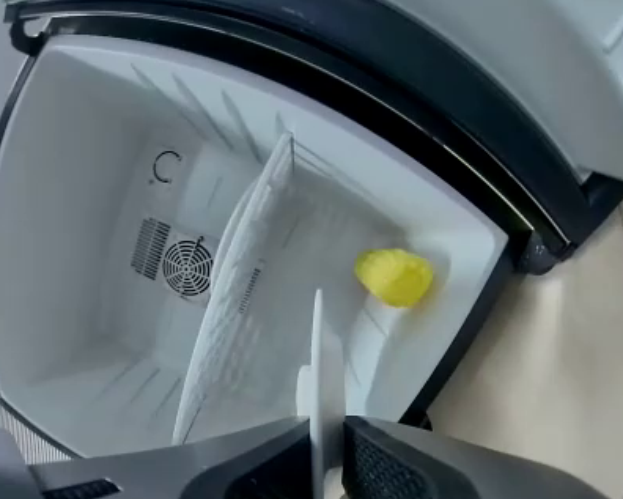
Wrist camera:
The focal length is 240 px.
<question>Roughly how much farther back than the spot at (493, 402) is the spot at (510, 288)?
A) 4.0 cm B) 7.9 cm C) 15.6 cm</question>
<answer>A</answer>
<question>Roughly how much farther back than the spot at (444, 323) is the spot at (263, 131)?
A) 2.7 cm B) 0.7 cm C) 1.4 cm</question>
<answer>A</answer>
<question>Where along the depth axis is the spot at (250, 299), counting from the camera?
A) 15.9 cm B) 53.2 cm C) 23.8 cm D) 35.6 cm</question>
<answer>D</answer>
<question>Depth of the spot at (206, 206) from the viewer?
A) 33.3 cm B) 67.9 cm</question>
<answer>A</answer>
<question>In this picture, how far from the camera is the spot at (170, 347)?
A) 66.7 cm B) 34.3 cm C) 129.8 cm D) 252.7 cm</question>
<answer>B</answer>
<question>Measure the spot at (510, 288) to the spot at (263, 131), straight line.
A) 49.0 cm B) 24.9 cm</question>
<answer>B</answer>
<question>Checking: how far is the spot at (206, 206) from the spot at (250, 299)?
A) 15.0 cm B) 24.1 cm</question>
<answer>A</answer>
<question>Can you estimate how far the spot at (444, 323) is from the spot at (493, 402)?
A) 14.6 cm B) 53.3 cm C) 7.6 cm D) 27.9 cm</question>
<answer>C</answer>
